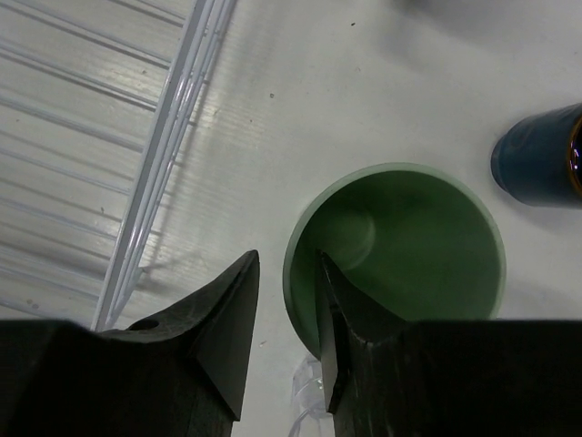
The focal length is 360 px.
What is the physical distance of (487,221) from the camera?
0.137 metres

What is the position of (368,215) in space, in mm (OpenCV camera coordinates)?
(47, -1, 241)

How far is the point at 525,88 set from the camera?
26.3cm

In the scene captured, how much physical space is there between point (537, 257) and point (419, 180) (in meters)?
0.195

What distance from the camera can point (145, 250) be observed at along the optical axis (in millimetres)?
252

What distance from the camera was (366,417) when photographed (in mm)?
58

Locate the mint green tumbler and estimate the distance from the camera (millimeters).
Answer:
[409, 247], 197 millimeters

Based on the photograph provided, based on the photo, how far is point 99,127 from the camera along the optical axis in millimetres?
242

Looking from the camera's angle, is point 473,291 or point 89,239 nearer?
point 473,291

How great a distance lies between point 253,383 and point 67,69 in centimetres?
25.6

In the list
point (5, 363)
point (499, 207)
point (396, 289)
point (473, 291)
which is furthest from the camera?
point (499, 207)

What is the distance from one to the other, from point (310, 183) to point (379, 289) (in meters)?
0.090

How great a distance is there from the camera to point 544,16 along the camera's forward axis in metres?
0.259

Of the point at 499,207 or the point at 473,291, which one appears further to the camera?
the point at 499,207

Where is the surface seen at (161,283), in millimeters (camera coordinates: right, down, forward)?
(-98, 48, 255)

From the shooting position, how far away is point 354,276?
0.791 ft

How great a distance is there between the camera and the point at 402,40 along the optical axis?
0.253m

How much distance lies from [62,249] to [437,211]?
9.67 inches
